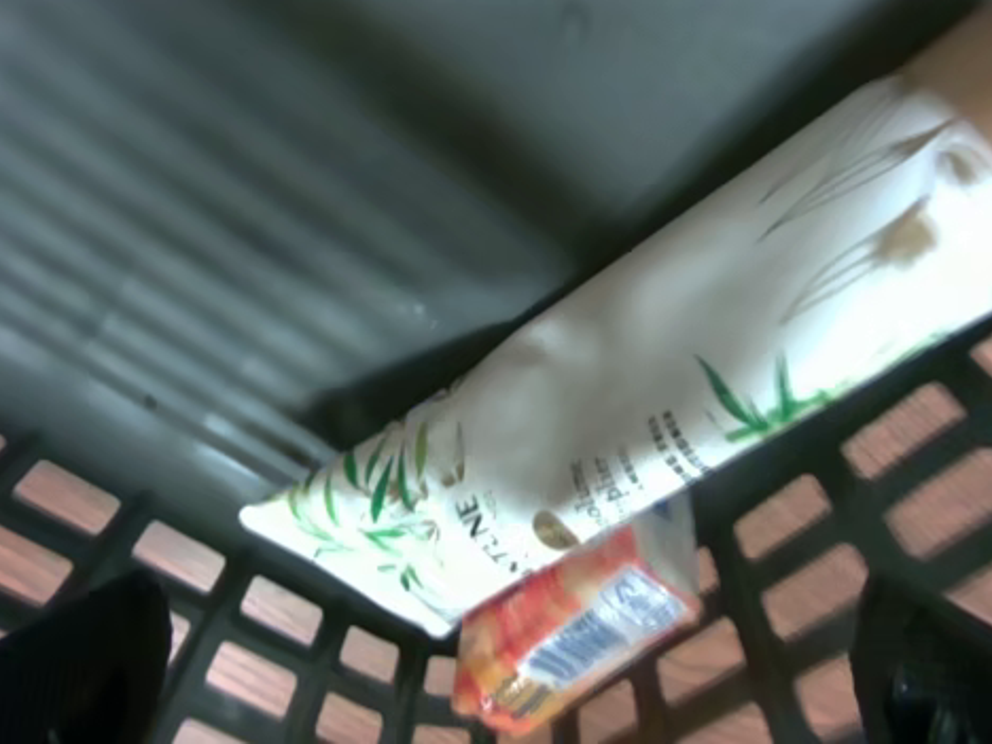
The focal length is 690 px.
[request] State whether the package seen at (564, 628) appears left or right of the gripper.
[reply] Right
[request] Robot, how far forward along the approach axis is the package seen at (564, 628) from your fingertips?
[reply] 0.051 meters
